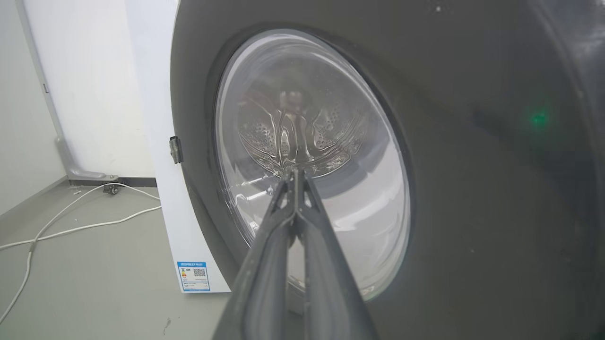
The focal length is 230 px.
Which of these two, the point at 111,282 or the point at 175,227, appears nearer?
the point at 175,227

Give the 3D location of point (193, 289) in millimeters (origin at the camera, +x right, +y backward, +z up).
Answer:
(-279, -599, -329)

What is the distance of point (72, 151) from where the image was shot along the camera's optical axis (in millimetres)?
986

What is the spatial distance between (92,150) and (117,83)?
0.342 meters

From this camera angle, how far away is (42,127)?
0.866 m

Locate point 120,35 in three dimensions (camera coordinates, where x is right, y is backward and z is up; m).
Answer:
(-0.650, -0.815, 0.464)

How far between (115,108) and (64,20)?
1.107 feet

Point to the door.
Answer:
[472, 189]

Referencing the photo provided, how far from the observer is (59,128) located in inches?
36.86

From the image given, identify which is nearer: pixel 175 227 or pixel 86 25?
pixel 175 227

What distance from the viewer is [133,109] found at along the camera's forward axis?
0.937 m

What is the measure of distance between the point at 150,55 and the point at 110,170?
947mm

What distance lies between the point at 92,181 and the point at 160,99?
978 mm

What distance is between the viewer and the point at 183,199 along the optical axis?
0.482 m

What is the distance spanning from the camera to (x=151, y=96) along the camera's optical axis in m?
0.392

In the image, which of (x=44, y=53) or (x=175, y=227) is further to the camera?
(x=44, y=53)

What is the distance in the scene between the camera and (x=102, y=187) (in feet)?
3.449

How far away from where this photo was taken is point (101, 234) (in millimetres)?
812
